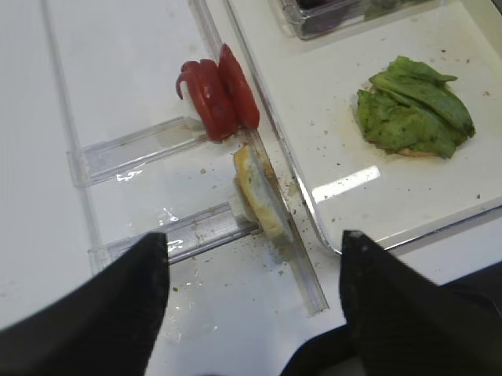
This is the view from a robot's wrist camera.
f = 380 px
Input: length the tomato slice at (x=230, y=72) please
[cm]
Output: I'd put the tomato slice at (x=230, y=72) at 7.8 cm.
Input: Estimate how far from the lens the tomato slice at (x=230, y=72) is. [cm]
Output: Roughly 33.9 cm from the viewpoint.
